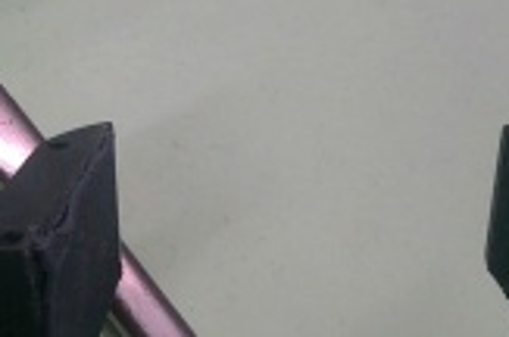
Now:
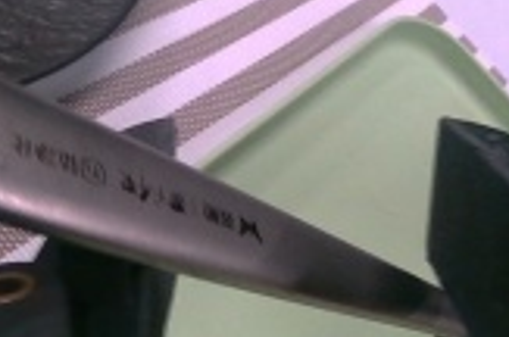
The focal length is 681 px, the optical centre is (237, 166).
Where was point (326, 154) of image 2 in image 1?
out of view
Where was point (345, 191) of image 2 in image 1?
out of view
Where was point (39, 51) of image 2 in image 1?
out of view
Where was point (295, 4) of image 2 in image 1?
out of view
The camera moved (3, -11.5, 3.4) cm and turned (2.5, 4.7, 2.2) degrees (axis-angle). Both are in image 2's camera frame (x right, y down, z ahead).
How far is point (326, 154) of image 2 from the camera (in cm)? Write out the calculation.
Match in image 1: out of view, so can't triangulate
Estimated depth ≈ 25.6 cm
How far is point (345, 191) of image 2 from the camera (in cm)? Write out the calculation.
Match in image 1: out of view, so can't triangulate
Estimated depth ≈ 25.1 cm
